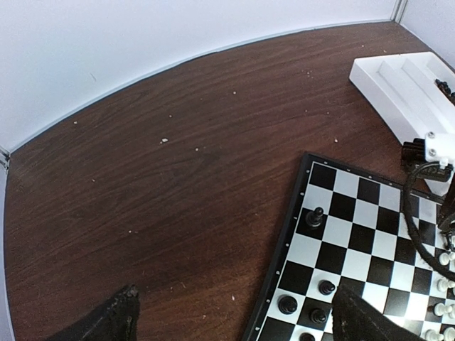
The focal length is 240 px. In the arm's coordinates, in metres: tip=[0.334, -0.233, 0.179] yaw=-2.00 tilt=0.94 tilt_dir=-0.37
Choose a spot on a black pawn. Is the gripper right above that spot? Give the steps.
Black pawn: at (286, 303)
Spot straight below the gripper: (247, 301)
Error right in the image ≈ 0.041 m
Error up in the image ≈ -0.005 m
Image right, in the arm's axes = (cos(yaw), sin(yaw)) = (cos(-2.00), sin(-2.00)) = (-0.416, -0.909)
Image up, in the arm's axes = (-sin(yaw), cos(yaw)) = (0.909, -0.416)
Move = error right × image right + error up × image up = 0.041 × (-0.416, -0.909) + (-0.005) × (0.909, -0.416) = (-0.022, -0.035) m
Target = tip + move = (0.334, -0.233) + (-0.022, -0.035) = (0.312, -0.268) m
Length of the move = √((-0.022)² + (-0.035)²) = 0.041 m
Lined up (within 0.02 m)? 0.041 ≥ 0.02, so no
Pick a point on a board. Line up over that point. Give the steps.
Board: at (360, 249)
Spot straight below the gripper: (247, 301)
Error right in the image ≈ 0.129 m
Error up in the image ≈ 0.047 m
Image right, in the arm's axes = (cos(yaw), sin(yaw)) = (cos(-2.00), sin(-2.00)) = (-0.416, -0.909)
Image up, in the arm's axes = (-sin(yaw), cos(yaw)) = (0.909, -0.416)
Move = error right × image right + error up × image up = 0.129 × (-0.416, -0.909) + 0.047 × (0.909, -0.416) = (-0.011, -0.137) m
Target = tip + move = (0.334, -0.233) + (-0.011, -0.137) = (0.323, -0.370) m
Length of the move = √((-0.011)² + (-0.137)²) = 0.137 m
Lined up before the move (within 0.02 m)? 0.137 ≥ 0.02, so no
